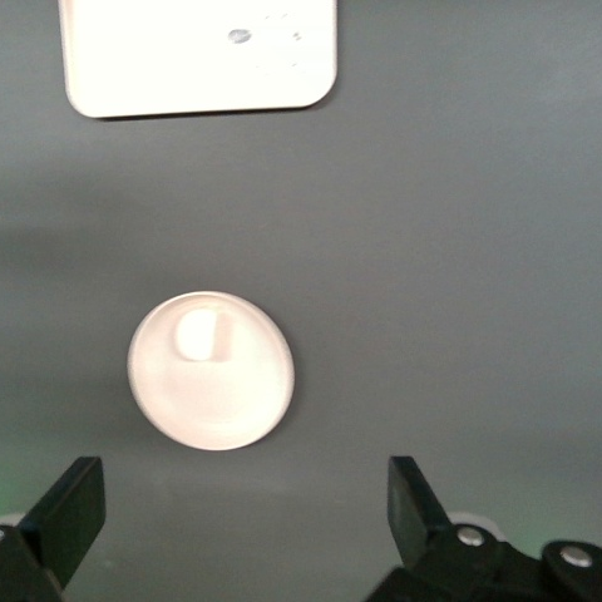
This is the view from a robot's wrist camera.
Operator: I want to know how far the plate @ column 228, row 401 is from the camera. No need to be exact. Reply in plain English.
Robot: That's 59cm.
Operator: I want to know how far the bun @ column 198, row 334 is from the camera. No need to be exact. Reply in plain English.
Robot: That's 55cm.
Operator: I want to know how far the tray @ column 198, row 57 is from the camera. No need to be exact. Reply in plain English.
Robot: That's 53cm.
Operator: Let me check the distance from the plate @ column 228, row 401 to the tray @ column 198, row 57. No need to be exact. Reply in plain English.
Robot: Around 40cm.
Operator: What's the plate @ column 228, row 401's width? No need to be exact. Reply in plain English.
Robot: Best guess: 20cm.
